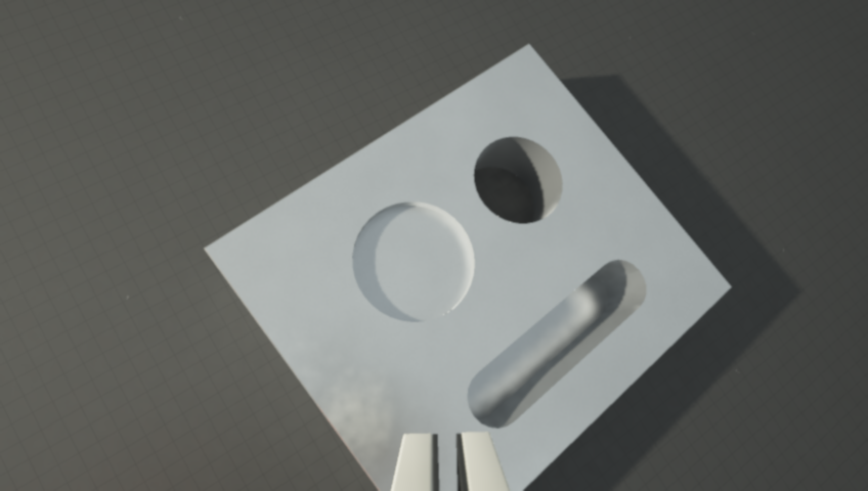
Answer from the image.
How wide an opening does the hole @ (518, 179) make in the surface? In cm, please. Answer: 4.3 cm
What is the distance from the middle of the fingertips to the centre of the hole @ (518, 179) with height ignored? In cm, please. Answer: 12.0 cm
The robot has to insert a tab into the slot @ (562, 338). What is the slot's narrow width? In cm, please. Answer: 2.5 cm
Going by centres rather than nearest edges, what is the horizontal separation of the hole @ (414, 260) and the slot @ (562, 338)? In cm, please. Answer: 7.2 cm
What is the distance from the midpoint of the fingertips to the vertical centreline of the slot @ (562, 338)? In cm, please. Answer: 7.9 cm
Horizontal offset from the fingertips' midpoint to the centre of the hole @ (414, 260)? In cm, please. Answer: 6.7 cm
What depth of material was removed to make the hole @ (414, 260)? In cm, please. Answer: 0.6 cm
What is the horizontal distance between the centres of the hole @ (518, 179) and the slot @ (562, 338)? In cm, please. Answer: 7.4 cm
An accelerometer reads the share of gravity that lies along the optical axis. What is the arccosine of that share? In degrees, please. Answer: 17 degrees
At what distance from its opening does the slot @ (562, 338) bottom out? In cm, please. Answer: 3.5 cm
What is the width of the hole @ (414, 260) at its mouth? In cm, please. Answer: 5.3 cm
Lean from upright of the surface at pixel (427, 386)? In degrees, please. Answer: 90 degrees
